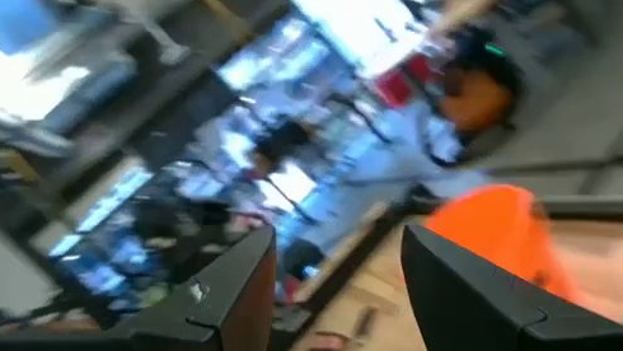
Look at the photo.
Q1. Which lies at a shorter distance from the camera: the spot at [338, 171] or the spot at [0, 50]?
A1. The spot at [0, 50]

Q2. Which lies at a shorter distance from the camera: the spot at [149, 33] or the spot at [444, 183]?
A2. The spot at [444, 183]

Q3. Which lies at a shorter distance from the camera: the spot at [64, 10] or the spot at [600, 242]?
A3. The spot at [600, 242]

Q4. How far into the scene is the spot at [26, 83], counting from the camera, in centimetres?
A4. 311 cm

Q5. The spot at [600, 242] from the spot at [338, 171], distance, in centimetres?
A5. 380 cm

